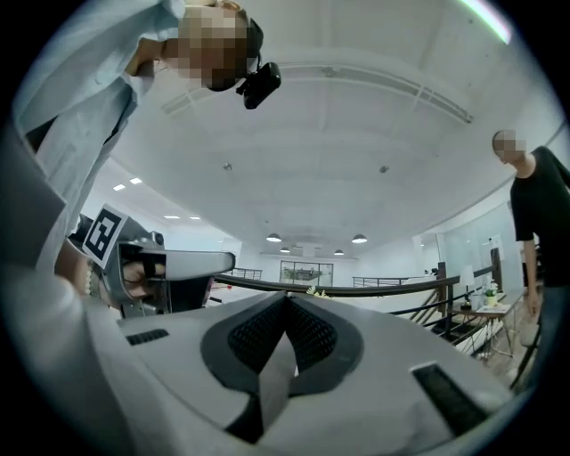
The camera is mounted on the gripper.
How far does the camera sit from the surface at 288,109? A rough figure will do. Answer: 6 feet.
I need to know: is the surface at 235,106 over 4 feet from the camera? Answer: Yes.
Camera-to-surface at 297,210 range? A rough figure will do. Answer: 17 feet.
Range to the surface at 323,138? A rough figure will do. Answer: 8 feet.
